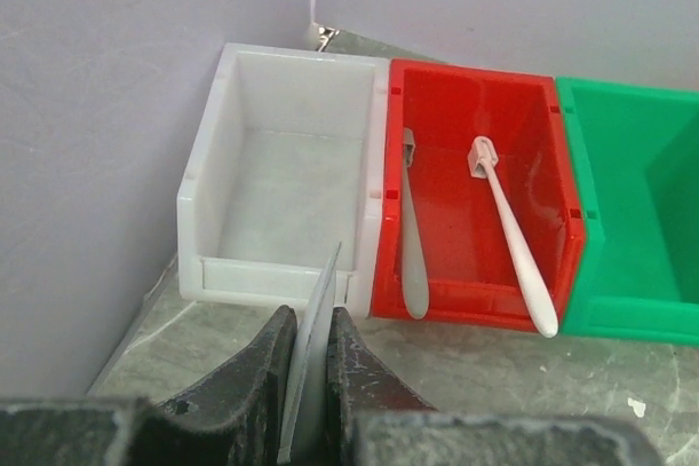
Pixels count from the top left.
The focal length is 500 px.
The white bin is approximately 118 millimetres in width.
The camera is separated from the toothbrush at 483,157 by 385 millimetres.
